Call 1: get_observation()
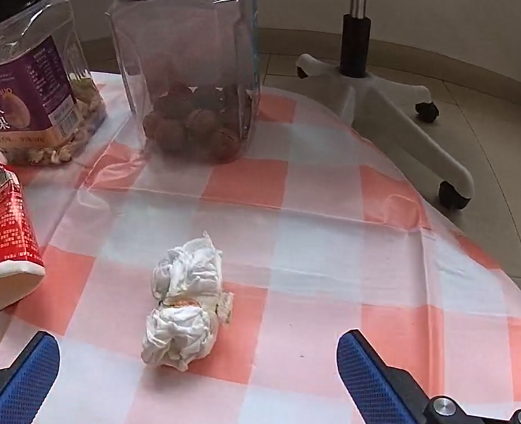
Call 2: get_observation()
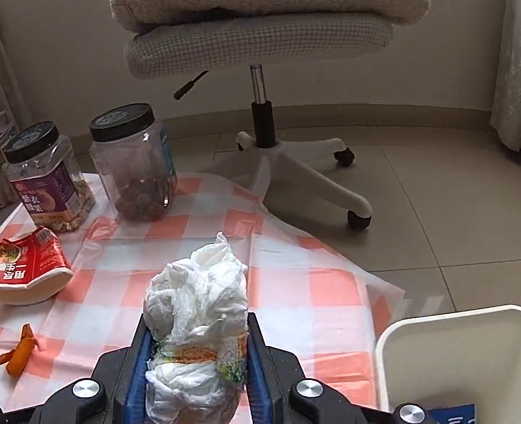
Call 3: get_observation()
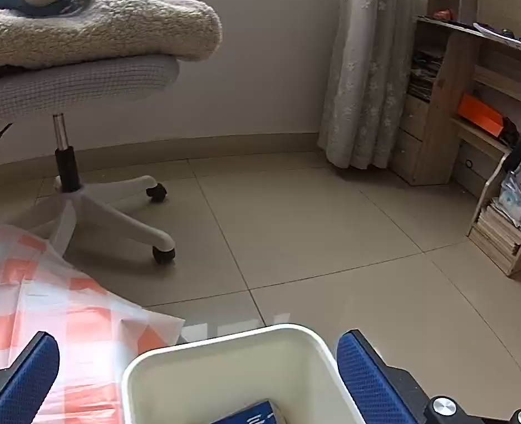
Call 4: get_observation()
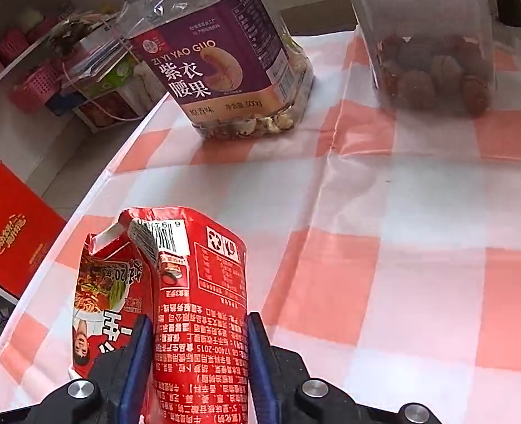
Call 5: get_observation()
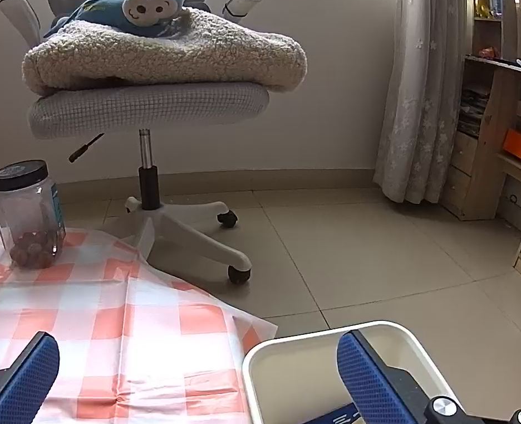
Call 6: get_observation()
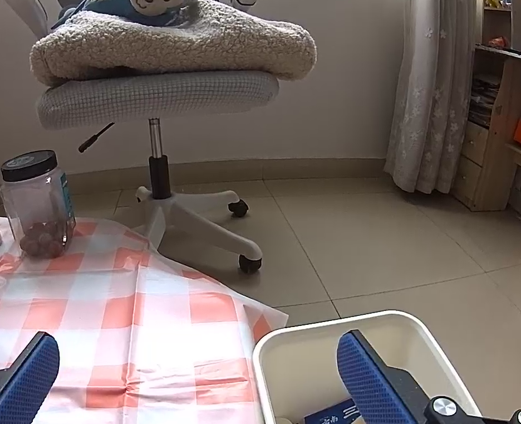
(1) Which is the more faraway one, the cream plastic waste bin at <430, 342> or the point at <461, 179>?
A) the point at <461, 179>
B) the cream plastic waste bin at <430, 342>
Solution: A
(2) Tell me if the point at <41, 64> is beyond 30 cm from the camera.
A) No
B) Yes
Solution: B
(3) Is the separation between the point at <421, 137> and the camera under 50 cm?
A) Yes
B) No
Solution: B
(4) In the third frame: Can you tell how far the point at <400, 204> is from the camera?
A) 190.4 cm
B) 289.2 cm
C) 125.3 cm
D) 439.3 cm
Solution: C
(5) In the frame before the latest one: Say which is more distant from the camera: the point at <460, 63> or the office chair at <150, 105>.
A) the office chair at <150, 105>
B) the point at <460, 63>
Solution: B
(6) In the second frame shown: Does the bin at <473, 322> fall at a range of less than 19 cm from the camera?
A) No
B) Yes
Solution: A
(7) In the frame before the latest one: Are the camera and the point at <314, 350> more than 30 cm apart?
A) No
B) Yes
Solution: B
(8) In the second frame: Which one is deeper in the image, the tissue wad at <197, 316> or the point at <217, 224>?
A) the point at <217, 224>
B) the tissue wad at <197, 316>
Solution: A
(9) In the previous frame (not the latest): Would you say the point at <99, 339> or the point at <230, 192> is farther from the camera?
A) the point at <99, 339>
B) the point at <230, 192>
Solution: B
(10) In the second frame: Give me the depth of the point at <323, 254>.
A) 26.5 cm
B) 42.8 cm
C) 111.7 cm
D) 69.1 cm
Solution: B
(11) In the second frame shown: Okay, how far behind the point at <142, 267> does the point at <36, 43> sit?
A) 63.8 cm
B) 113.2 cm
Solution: A
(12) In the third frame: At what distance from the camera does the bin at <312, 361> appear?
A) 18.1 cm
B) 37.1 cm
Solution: B
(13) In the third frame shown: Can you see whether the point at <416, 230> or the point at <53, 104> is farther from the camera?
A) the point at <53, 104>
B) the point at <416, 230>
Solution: B
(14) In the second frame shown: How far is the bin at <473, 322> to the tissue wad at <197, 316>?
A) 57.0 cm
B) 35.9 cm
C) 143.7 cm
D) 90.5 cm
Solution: B
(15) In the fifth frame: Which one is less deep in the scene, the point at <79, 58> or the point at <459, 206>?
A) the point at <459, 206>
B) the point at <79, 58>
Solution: B
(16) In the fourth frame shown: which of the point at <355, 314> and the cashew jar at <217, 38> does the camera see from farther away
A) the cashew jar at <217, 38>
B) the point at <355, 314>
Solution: A
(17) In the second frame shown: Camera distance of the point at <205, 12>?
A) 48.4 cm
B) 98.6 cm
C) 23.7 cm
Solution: A
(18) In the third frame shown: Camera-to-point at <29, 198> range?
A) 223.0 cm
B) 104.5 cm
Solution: B
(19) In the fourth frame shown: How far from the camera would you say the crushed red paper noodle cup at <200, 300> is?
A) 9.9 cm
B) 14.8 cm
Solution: A
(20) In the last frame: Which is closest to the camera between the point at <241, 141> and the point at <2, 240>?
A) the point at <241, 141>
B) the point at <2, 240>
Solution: B
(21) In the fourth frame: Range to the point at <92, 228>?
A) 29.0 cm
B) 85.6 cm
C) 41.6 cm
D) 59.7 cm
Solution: A
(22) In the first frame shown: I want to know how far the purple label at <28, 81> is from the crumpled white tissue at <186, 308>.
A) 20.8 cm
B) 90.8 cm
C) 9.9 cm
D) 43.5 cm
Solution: A
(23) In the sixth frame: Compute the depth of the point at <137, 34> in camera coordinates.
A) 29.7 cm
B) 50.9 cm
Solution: B
